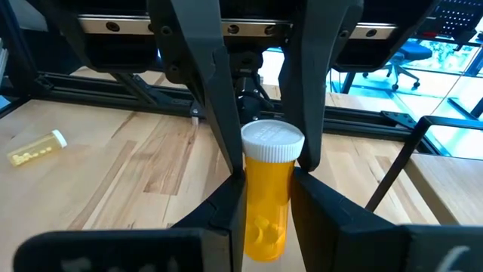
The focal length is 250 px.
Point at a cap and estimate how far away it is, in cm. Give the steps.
Location: (272, 138)
Edge pixels: (243, 141), (303, 141)
Size in the image = 303 - 243 = 60 px
Physical size ≈ 2.3 cm
Distance = focal length * physical size / size in the image = 250 * 2.3 / 60 = 9.6 cm
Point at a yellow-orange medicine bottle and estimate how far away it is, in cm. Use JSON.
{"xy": [50, 143], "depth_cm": 34.1}
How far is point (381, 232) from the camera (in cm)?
4.4
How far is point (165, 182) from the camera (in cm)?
32.8
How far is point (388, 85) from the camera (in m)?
2.971
